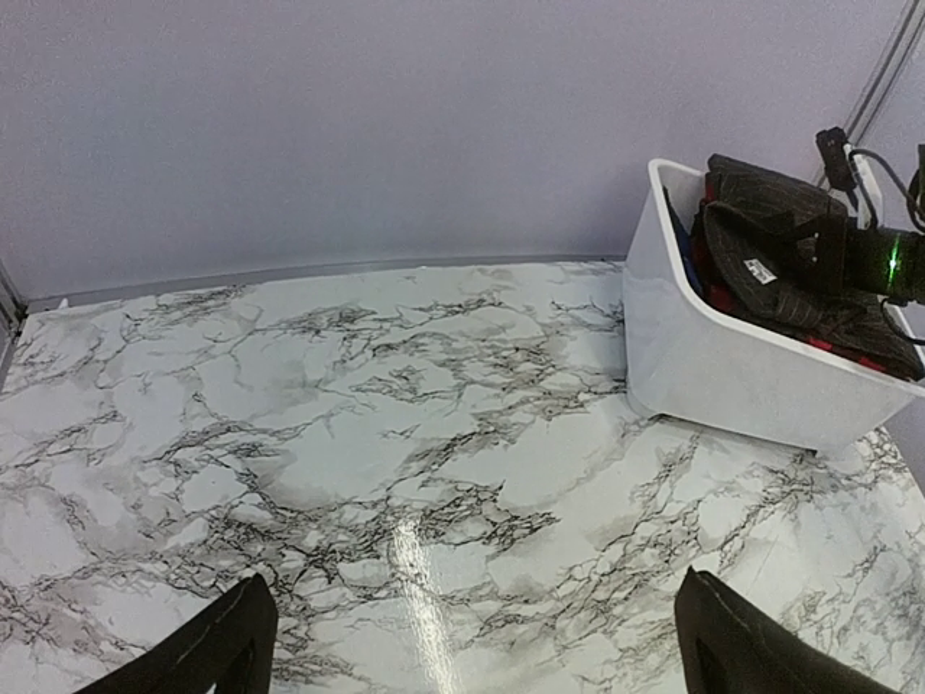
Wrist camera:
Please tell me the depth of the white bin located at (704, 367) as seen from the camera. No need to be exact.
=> From where the picture was taken, the white bin is about 0.38 meters away.
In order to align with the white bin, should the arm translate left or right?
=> Relative to the gripper, the white bin is on the right.
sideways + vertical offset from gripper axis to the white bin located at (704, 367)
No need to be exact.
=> The alignment correction needed for the white bin located at (704, 367) in the tool frame is 0.20 meters to the right and 0.08 meters down.
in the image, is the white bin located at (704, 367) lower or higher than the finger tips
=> In the image, the white bin located at (704, 367) appears higher than the finger tips.
